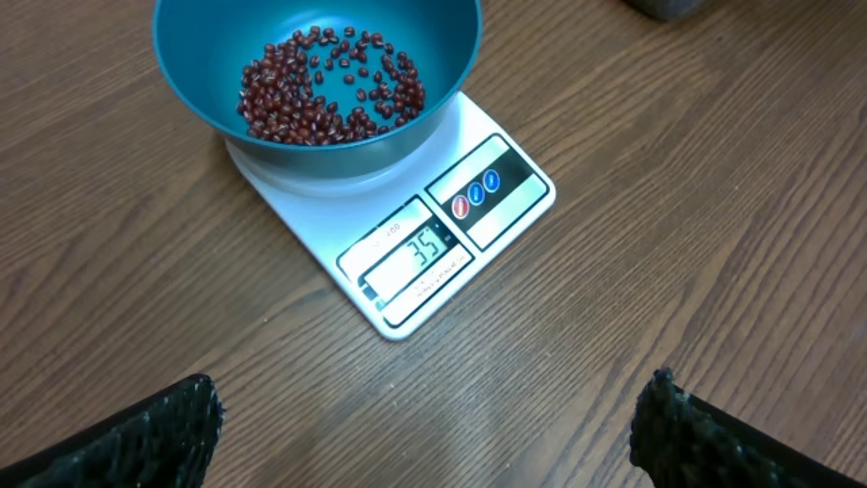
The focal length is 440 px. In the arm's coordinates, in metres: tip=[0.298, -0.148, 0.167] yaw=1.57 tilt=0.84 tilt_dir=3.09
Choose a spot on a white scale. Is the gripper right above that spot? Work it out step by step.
White scale: at (404, 228)
Going straight down, the gripper lands at: (417, 412)
Gap right in the image ≈ -0.011 m
Gap up in the image ≈ 0.108 m
Image right, in the arm's axes = (cos(yaw), sin(yaw)) = (cos(1.57), sin(1.57)) = (0.001, 1.000)
Image up, in the arm's axes = (-sin(yaw), cos(yaw)) = (-1.000, 0.001)
Move = gap right * image right + gap up * image up = -0.011 * (0.001, 1.000) + 0.108 * (-1.000, 0.001) = (-0.108, -0.011) m
Target = tip + move = (0.298, -0.148) + (-0.108, -0.011) = (0.190, -0.159) m
Distance to move = sqrt((-0.108)^2 + (-0.011)^2) = 0.109 m
Lined up (within 0.02 m)? 0.109 >= 0.02, so no
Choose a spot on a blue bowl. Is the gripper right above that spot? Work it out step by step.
Blue bowl: at (212, 33)
Going straight down, the gripper lands at: (417, 412)
Gap right in the image ≈ -0.127 m
Gap up in the image ≈ 0.207 m
Image right, in the arm's axes = (cos(yaw), sin(yaw)) = (cos(1.57), sin(1.57)) = (0.001, 1.000)
Image up, in the arm's axes = (-sin(yaw), cos(yaw)) = (-1.000, 0.001)
Move = gap right * image right + gap up * image up = -0.127 * (0.001, 1.000) + 0.207 * (-1.000, 0.001) = (-0.207, -0.127) m
Target = tip + move = (0.298, -0.148) + (-0.207, -0.127) = (0.091, -0.275) m
Distance to move = sqrt((-0.207)^2 + (-0.127)^2) = 0.243 m
Lined up (within 0.02 m)? 0.243 >= 0.02, so no
